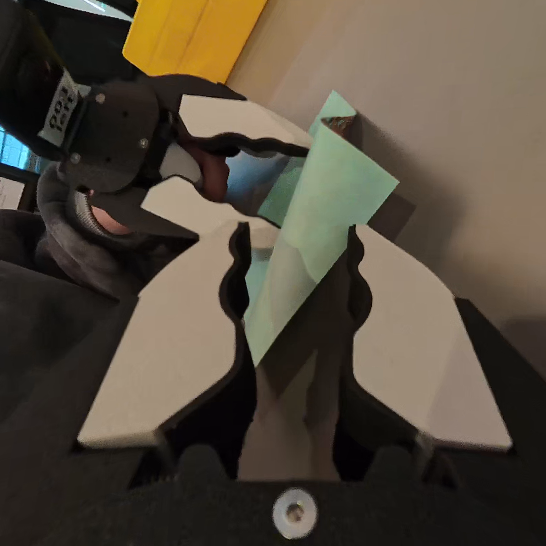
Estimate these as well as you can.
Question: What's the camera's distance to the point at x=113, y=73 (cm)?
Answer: 122.2 cm, roughly.

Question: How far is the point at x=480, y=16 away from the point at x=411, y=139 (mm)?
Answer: 57 mm

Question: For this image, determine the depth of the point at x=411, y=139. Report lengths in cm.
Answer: I'd estimate 16.9 cm.

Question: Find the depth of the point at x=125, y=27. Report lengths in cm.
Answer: Close to 133.5 cm.

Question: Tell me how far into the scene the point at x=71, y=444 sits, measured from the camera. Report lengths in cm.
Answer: It's roughly 6.4 cm from the lens.

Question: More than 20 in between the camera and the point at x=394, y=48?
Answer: No.

